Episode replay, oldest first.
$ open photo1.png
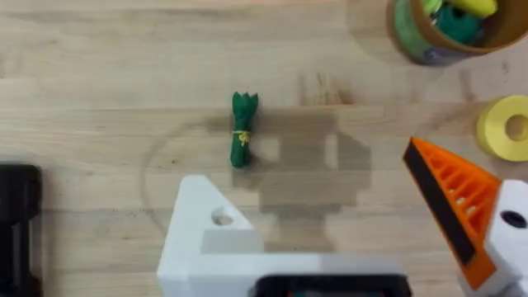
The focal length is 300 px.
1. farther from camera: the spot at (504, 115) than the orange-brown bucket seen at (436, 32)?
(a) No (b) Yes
(b) Yes
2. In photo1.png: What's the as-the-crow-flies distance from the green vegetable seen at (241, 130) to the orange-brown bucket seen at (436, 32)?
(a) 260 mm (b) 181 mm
(a) 260 mm
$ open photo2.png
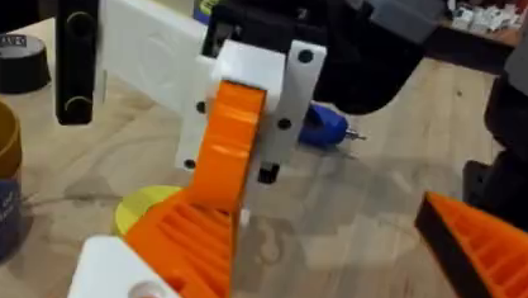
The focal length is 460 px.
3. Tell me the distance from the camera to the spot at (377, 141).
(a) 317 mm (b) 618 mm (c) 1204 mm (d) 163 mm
(b) 618 mm
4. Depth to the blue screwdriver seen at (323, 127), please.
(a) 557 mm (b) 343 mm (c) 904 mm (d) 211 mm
(a) 557 mm
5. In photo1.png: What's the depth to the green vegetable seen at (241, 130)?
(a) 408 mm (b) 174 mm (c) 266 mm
(a) 408 mm
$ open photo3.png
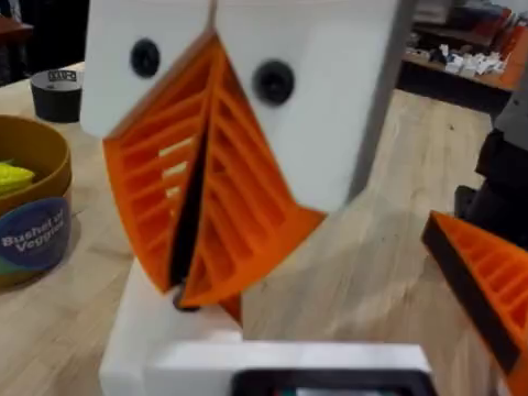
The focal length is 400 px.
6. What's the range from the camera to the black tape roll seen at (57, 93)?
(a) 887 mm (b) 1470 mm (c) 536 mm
(c) 536 mm
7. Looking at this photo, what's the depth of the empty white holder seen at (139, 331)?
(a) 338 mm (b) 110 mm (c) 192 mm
(b) 110 mm
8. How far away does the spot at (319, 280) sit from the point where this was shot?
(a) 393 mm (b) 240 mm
(a) 393 mm
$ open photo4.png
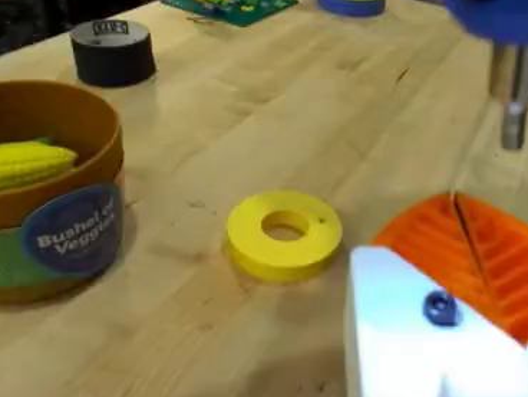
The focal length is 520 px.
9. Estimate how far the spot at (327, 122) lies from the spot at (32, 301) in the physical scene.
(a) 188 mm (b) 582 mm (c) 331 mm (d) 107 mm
(c) 331 mm
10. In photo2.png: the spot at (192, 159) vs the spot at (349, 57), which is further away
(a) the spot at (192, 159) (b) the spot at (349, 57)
(b) the spot at (349, 57)
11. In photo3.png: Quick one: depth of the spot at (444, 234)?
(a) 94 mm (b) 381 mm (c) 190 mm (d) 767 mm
(c) 190 mm
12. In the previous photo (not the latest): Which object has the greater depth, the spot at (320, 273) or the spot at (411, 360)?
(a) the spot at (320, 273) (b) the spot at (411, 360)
(a) the spot at (320, 273)
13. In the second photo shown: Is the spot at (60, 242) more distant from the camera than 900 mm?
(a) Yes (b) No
(b) No
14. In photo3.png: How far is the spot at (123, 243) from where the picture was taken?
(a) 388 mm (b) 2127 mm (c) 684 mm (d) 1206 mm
(a) 388 mm
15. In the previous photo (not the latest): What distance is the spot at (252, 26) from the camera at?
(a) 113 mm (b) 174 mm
(a) 113 mm
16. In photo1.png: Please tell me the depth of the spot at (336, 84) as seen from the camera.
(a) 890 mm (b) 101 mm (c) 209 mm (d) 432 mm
(d) 432 mm
